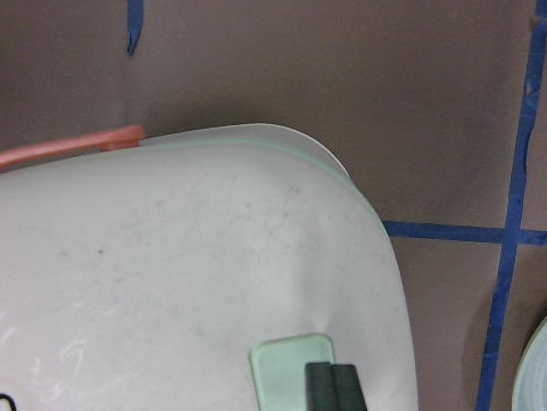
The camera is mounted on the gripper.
What distance separates point (243, 257) from the camera?
=> 156 mm
For point (496, 309) and point (49, 306), which is farther from the camera?
=> Point (496, 309)
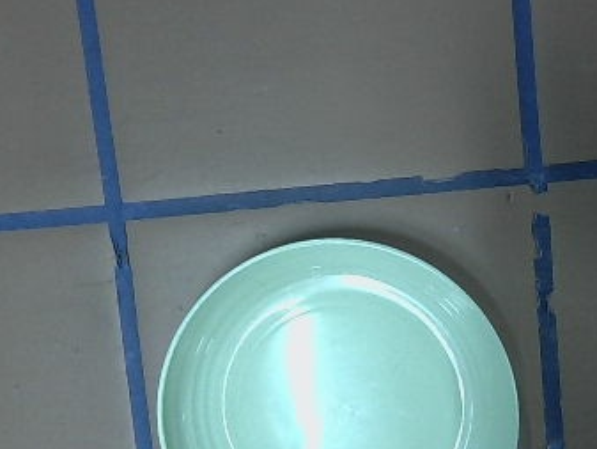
What distance separates point (20, 32) from the camera?
=> 491 mm
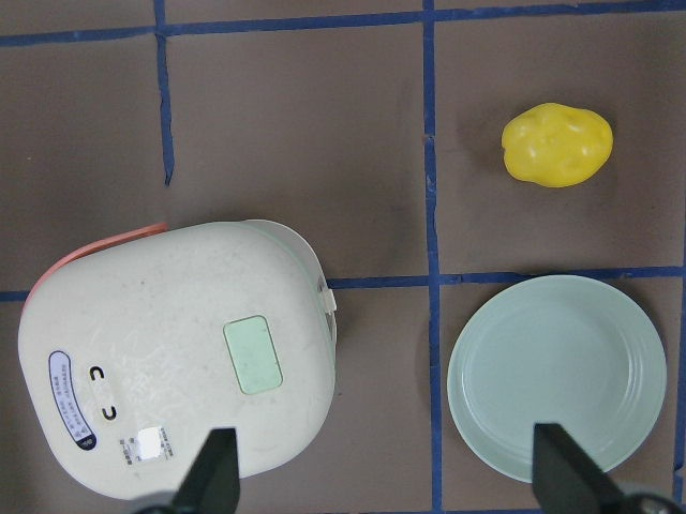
What distance separates point (590, 77) from the camera?
=> 443 mm
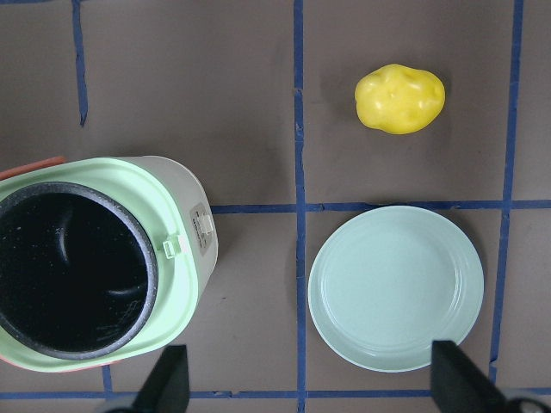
What distance separates point (294, 335) from the camera?
=> 489 mm
